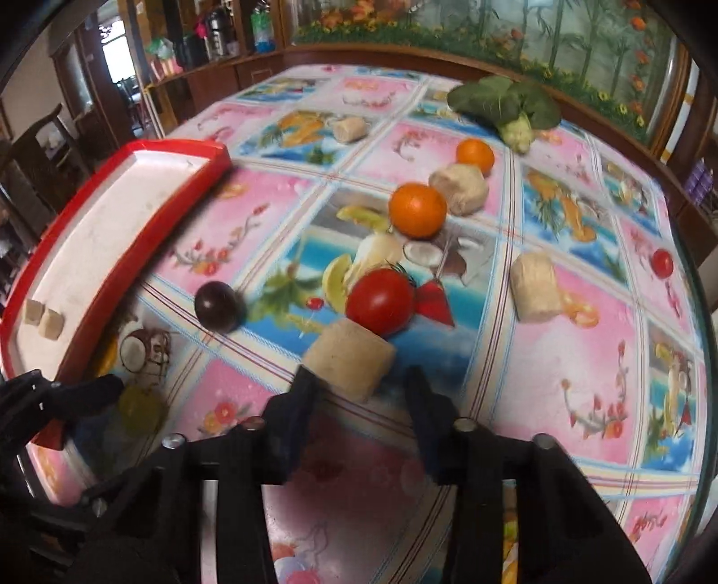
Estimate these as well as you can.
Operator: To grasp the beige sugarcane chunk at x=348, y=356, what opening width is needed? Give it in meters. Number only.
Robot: 0.030
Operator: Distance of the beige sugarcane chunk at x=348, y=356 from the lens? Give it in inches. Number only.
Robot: 4.1
